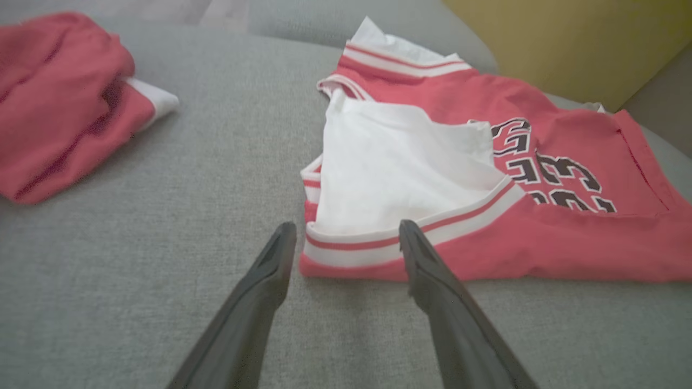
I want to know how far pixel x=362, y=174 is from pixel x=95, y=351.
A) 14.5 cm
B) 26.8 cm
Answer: A)
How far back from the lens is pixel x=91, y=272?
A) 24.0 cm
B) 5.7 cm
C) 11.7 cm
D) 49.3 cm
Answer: C)
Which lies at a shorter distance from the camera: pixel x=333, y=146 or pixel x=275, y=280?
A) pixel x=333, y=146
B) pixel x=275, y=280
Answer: B)
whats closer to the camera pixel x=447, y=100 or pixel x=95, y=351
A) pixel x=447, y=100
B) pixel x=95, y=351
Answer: B)
